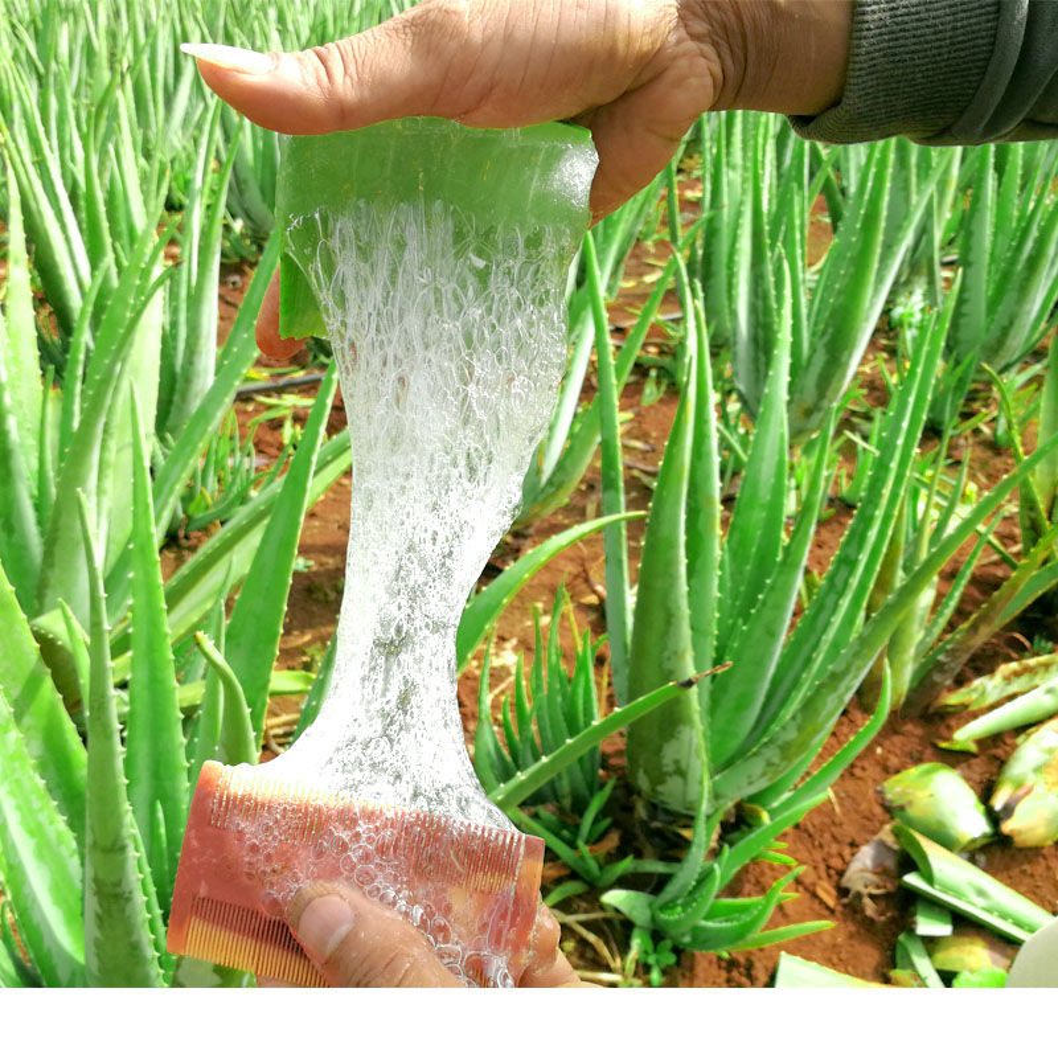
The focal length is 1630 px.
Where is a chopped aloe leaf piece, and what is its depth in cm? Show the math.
Pixel: (968, 889)
Endpoints: (893, 832), (1036, 930)
Apparent size = sqrt((1036 - 893)**2 + (930 - 832)**2) = 173 px
True size ~ 15.4 cm
Distance from the camera = focal length * true size / apparent size = 1630 * 15.4 / 173 = 145.1 cm
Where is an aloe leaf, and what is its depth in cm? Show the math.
Pixel: (154, 687)
Endpoints: (134, 389), (165, 897)
Apparent size = sqrt((165 - 134)**2 + (897 - 389)**2) = 509 px
True size ~ 34.5 cm
Distance from the camera = focal length * true size / apparent size = 1630 * 34.5 / 509 = 110.5 cm
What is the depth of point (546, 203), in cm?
105.8
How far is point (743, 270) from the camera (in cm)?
208.0
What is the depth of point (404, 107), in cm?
102.7
